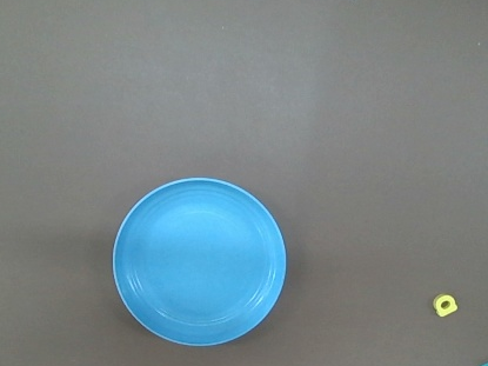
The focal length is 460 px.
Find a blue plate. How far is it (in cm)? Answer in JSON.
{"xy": [200, 250], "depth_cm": 53.7}
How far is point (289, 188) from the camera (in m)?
0.530
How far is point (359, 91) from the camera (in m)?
0.513
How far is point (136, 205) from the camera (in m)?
0.508
